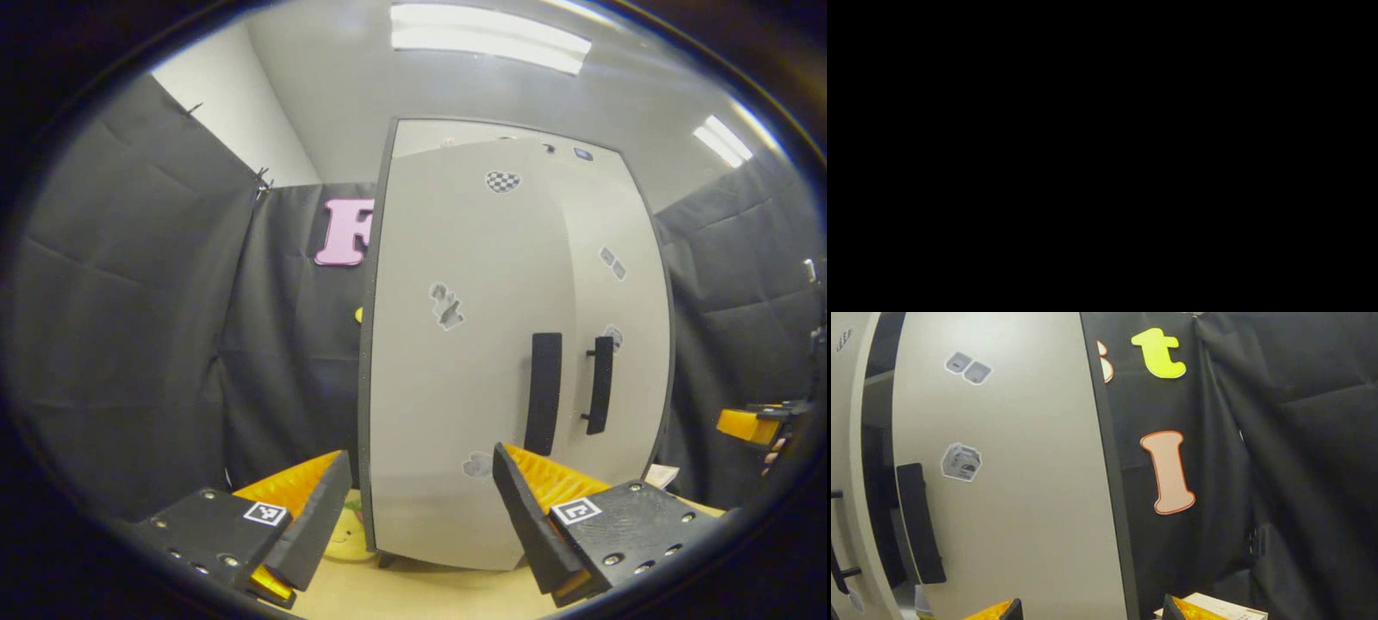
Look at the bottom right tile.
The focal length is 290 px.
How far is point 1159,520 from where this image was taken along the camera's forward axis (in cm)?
89.0

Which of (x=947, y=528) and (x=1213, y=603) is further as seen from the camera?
(x=1213, y=603)

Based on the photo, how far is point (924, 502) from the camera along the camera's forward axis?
19.9 centimetres

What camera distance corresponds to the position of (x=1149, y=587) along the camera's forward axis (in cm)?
85.9

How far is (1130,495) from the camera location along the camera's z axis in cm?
87.2

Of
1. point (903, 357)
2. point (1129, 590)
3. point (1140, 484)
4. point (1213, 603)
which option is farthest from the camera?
point (1140, 484)

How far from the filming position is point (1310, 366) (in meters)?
0.570

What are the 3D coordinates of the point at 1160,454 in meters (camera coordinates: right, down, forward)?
(0.190, -0.043, 0.920)

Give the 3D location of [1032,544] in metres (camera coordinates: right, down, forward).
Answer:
(-0.075, 0.092, 0.272)

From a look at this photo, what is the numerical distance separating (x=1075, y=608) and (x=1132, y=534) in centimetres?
59.3

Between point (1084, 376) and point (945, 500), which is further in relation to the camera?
point (1084, 376)

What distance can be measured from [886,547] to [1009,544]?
1.523ft

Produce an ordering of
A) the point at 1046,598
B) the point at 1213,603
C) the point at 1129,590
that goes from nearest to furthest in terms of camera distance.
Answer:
the point at 1046,598 → the point at 1129,590 → the point at 1213,603

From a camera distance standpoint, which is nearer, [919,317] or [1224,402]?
[919,317]

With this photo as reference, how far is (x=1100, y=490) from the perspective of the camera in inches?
12.35

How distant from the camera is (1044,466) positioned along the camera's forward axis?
0.942 ft

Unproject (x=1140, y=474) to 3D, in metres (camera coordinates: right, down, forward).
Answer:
(0.117, 0.030, 0.890)

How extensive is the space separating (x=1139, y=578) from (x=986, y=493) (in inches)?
29.71

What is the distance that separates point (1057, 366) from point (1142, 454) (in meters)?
0.630

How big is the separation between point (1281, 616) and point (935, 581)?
1.080 meters

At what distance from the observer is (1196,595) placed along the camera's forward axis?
71.6 cm

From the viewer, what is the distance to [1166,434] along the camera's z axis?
36.93 inches

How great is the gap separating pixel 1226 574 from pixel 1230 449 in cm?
54.0
